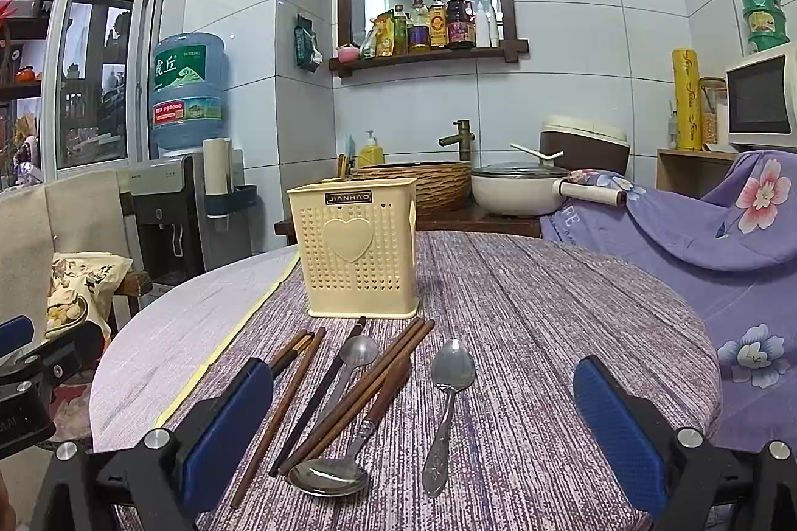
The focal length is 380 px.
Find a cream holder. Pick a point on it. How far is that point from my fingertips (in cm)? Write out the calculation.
Where the fingertips would meet: pixel (424, 353), depth ≈ 12.9 cm
Cream holder: pixel (355, 247), depth ≈ 41.0 cm
Forward = object depth - fingertip depth = 41.0 - 12.9 = 28.1 cm
Right of the fingertips ≈ -7.3 cm
Down from the fingertips ≈ -4.0 cm
Straight-line distance = sqrt(forward^2 + right^2 + down^2) = sqrt(28.1^2 + (-7.3)^2 + (-4.0)^2) = 29.3 cm
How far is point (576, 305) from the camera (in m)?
0.424
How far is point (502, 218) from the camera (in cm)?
98.8
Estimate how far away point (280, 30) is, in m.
1.036
